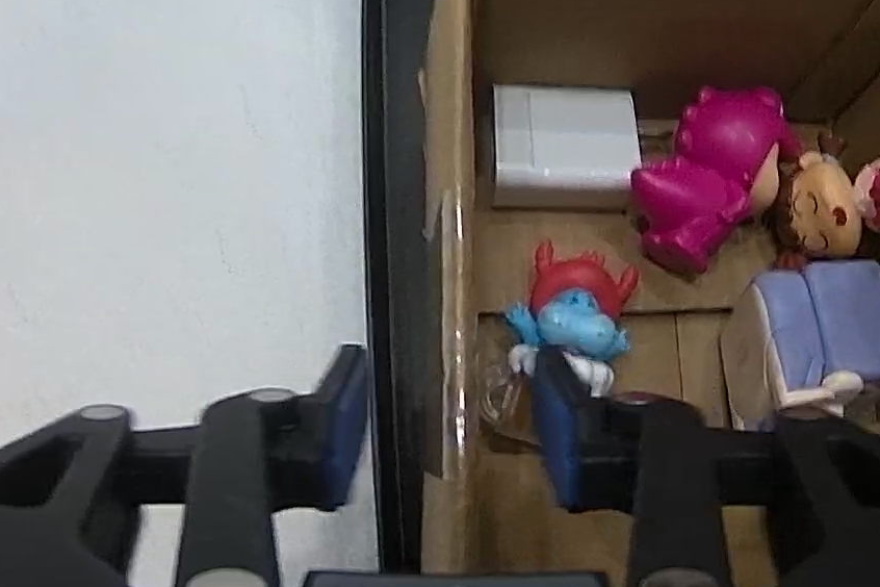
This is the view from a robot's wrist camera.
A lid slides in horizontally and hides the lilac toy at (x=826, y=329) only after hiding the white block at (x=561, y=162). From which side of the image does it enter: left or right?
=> left
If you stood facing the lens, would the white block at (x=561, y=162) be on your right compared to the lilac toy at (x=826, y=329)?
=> yes
